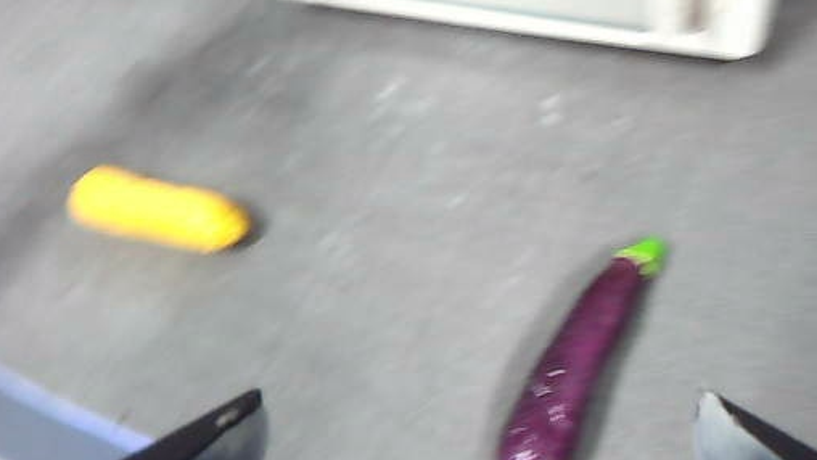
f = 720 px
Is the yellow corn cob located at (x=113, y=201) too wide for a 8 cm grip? no
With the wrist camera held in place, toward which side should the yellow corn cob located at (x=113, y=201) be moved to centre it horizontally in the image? right
